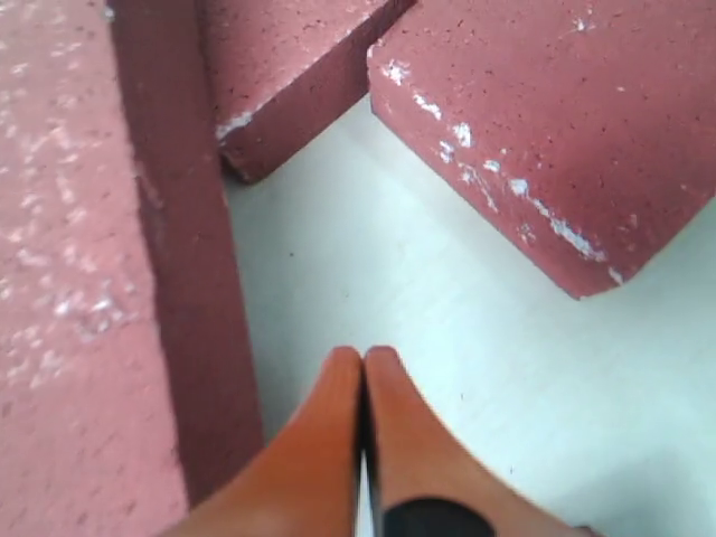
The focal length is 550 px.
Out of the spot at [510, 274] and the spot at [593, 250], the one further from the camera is the spot at [510, 274].
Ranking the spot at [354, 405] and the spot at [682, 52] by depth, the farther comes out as the spot at [682, 52].
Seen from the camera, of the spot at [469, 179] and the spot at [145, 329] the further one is the spot at [469, 179].
